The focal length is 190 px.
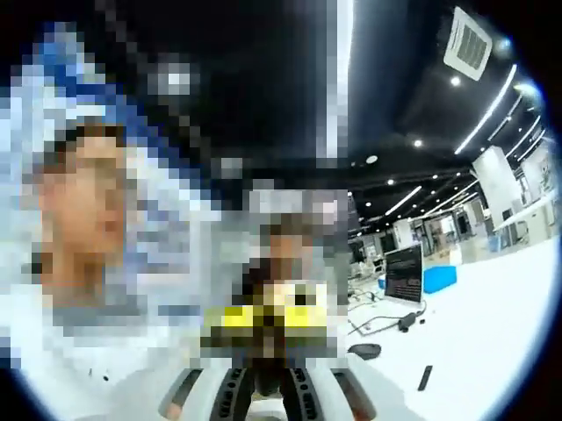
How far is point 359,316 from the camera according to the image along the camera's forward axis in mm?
719

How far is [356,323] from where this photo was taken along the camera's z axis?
0.643 m

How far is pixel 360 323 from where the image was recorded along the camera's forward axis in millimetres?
623

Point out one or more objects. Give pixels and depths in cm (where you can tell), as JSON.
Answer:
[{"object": "black mouse", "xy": [363, 349], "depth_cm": 38.2}, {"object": "small black stick", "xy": [425, 378]}, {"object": "blue box", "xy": [440, 279]}, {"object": "dark screen", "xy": [405, 275]}, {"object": "table", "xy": [492, 332]}, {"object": "lipstick", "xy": [267, 376]}]
